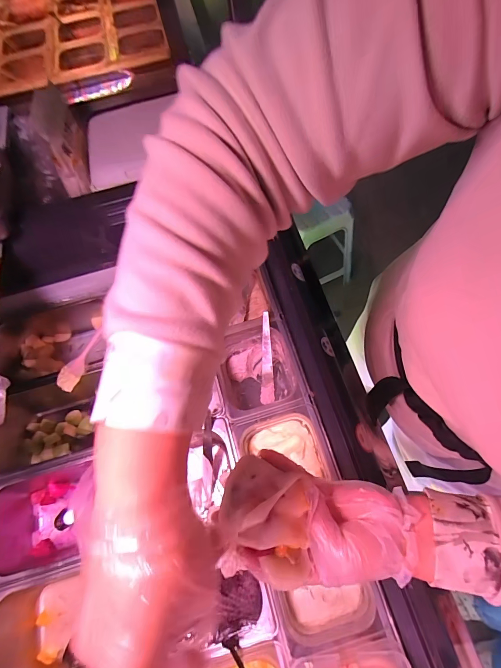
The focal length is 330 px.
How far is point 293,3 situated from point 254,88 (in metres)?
0.044

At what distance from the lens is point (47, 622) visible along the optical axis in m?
0.539

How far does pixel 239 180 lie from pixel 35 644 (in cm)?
77.7

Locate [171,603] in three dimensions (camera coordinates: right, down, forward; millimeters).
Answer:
(-39, 135, 154)

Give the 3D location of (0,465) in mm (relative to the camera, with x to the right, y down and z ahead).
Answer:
(-467, 251, 620)

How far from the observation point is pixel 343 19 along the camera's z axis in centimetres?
16.2

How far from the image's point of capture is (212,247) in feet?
0.631

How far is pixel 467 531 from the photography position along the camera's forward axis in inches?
10.06

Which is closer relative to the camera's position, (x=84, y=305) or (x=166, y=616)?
(x=166, y=616)

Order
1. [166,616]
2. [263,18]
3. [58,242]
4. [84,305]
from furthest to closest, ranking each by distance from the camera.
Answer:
1. [84,305]
2. [58,242]
3. [263,18]
4. [166,616]

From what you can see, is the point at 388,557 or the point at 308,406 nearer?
the point at 388,557

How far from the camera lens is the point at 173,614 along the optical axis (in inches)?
6.05

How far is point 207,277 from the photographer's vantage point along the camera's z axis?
0.624ft

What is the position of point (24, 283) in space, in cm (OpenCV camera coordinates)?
(-40.9, -8.6, 62.8)

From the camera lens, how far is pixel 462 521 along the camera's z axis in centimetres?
26.2

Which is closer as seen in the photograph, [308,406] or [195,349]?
[195,349]

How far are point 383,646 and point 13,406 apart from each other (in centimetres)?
75.4

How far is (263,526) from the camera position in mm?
240

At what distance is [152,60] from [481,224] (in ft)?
3.884

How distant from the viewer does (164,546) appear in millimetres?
154

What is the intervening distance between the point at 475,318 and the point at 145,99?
0.779m

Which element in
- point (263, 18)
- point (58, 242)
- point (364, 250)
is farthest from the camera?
point (364, 250)

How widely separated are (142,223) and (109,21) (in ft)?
3.737
